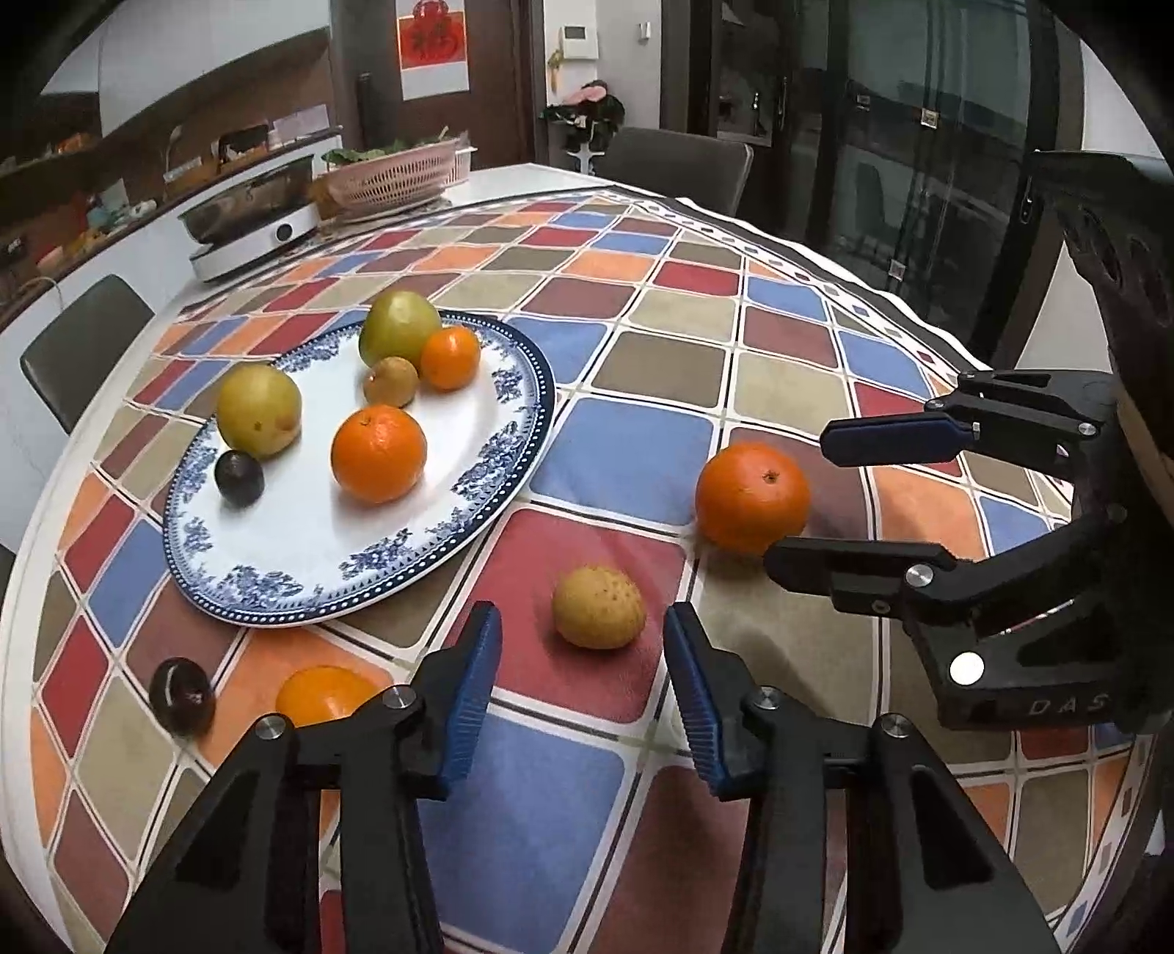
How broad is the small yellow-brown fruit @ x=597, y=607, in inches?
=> 1.1 in
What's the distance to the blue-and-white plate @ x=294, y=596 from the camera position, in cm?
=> 13.3 cm
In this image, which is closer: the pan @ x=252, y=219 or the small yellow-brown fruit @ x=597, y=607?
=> the small yellow-brown fruit
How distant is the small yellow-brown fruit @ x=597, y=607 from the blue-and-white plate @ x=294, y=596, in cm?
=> 10.6 cm
